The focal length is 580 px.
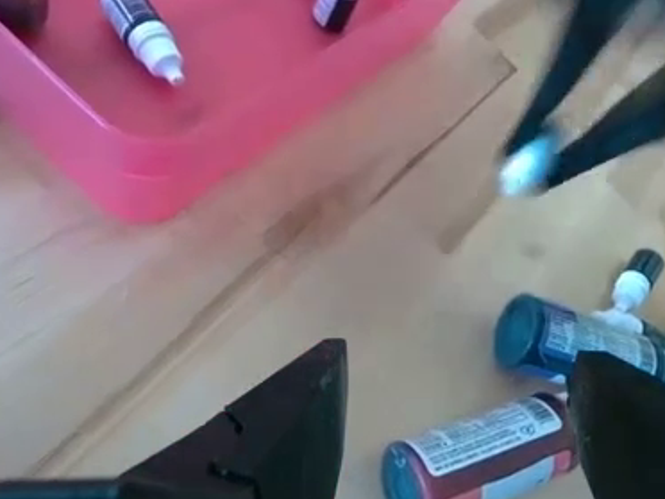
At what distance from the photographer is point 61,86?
173 millimetres

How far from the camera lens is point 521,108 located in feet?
1.132

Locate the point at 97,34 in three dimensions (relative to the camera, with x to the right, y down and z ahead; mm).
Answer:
(-99, -92, 265)

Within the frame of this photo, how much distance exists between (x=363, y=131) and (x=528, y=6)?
0.193m

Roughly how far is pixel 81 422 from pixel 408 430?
118 mm

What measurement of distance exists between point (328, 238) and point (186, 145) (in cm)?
9.1

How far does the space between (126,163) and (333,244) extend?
0.098 metres

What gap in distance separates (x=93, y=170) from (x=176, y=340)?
65 mm

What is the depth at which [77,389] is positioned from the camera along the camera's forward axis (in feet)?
0.659

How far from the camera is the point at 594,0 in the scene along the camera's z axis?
17.6cm

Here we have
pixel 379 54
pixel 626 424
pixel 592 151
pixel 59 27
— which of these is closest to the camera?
pixel 626 424

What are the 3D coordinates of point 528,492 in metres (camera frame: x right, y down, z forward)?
(0.076, 0.095, 0.214)

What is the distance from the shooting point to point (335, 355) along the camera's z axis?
9.7 centimetres

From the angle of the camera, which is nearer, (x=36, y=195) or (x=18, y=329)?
(x=18, y=329)

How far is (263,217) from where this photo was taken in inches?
9.94

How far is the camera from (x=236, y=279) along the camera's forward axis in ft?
0.774

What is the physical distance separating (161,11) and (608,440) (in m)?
0.271

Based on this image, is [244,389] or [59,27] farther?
[59,27]

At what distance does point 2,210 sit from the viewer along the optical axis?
219 mm

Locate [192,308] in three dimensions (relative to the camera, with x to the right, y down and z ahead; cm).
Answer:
(-5.2, 2.2, 22.5)

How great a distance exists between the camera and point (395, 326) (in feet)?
0.823

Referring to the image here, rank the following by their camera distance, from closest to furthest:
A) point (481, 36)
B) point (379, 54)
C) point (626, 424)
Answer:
1. point (626, 424)
2. point (379, 54)
3. point (481, 36)

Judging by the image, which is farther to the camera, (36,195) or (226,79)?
(226,79)
